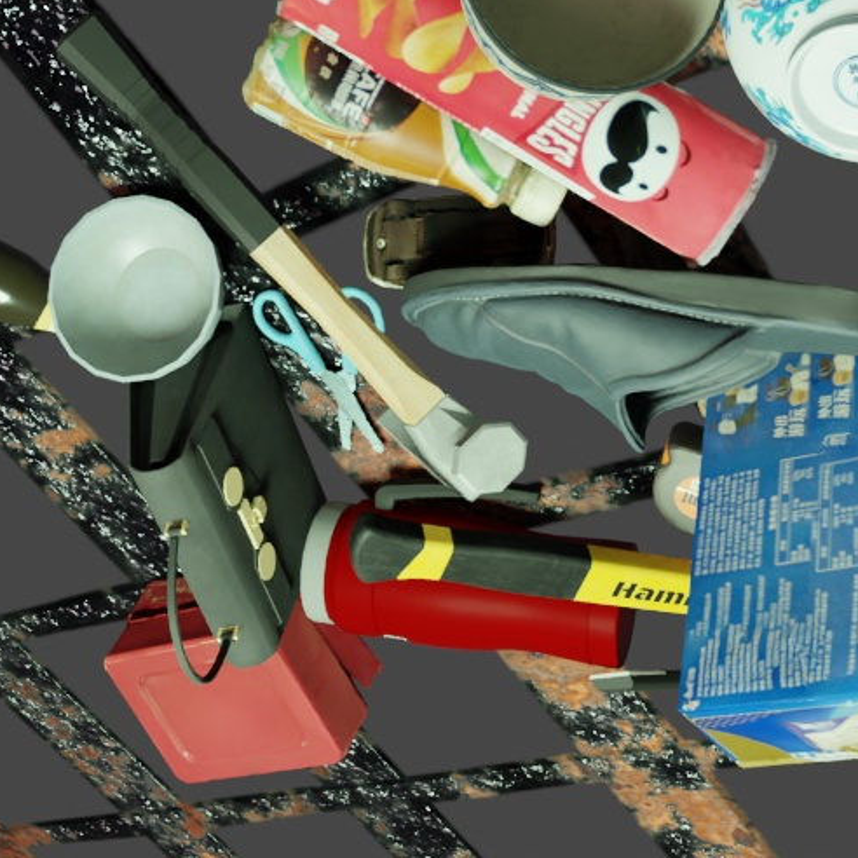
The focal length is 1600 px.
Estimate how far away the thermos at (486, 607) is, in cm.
99.2
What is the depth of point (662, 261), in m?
0.847
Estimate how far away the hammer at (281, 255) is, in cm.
86.0
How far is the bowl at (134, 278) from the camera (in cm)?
92.4
